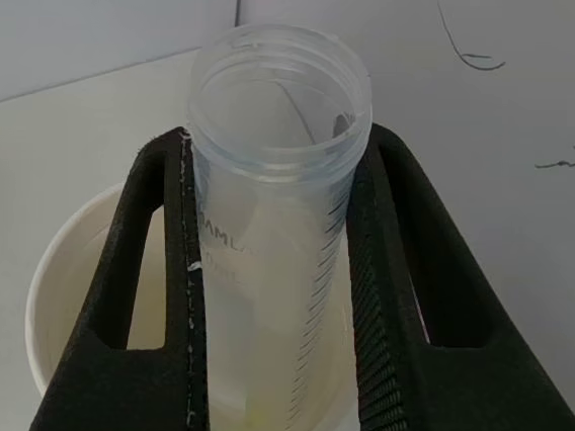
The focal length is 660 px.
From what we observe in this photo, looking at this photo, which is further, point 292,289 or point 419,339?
point 292,289

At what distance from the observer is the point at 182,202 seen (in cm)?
10.9

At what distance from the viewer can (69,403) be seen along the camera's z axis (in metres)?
0.075

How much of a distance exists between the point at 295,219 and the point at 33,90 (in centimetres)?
23.0

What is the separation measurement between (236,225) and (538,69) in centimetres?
10.3

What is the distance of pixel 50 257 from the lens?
15.2cm

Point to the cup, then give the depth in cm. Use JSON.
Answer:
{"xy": [55, 309], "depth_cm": 14.7}

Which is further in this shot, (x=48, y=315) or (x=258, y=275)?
(x=48, y=315)

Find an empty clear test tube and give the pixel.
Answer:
[271,207]

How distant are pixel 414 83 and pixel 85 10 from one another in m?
0.150

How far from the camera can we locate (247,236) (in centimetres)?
11.6

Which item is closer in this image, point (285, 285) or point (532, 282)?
point (285, 285)

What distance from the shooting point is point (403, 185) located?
4.40 inches

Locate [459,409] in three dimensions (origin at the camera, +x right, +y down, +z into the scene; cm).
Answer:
(1.8, 2.1, 7.6)

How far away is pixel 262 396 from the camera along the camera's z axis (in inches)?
6.06

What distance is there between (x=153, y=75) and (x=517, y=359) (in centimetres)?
26.7

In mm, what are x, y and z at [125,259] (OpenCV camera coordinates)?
(-24, 7, 97)

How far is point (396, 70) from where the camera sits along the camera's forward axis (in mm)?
229

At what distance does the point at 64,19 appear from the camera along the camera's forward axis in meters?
0.277
